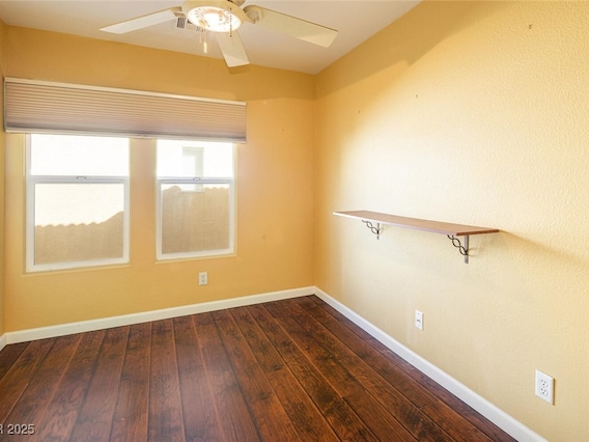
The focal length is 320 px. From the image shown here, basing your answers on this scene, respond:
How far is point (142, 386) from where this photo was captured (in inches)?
82.5

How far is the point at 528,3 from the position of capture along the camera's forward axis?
1.51 m

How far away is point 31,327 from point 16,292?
314 millimetres

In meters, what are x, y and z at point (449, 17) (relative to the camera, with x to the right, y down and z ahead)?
(0.94, -1.23, 1.93)

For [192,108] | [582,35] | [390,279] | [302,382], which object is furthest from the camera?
[192,108]

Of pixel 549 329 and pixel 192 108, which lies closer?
pixel 549 329

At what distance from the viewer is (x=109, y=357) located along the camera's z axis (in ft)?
8.06

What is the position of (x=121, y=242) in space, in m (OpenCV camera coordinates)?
(-1.55, 0.19, 3.00)

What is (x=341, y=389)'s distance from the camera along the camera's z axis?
2.01m

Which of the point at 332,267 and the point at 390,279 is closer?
the point at 390,279

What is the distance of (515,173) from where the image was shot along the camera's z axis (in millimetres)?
1593

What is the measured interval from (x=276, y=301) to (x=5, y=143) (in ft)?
8.77

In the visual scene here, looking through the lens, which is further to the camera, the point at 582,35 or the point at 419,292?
the point at 419,292

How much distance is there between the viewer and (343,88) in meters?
3.08

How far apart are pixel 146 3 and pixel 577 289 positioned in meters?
2.97

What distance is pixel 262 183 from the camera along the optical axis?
11.4 feet

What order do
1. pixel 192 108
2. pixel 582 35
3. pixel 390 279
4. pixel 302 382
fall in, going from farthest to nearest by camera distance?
pixel 192 108
pixel 390 279
pixel 302 382
pixel 582 35

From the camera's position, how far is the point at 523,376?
1.58 meters

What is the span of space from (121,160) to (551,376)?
3.36 meters

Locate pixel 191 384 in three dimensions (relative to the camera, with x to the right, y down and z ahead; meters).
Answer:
(-0.66, 1.05, 2.11)

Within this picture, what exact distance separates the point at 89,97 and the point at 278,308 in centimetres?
253

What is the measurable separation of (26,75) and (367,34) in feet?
8.91

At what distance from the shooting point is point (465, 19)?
6.02ft
